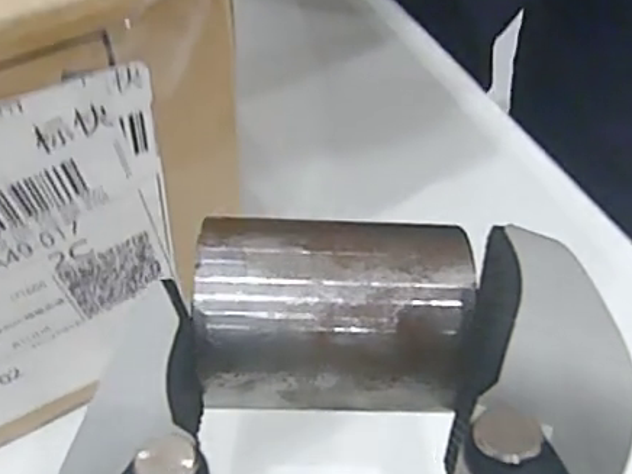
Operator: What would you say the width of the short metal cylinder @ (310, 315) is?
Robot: To fit around the short metal cylinder @ (310, 315), the fingers should spread 1.8 inches.
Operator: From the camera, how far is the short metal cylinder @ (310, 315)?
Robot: In camera coordinates, the short metal cylinder @ (310, 315) has a depth of 4.5 inches.
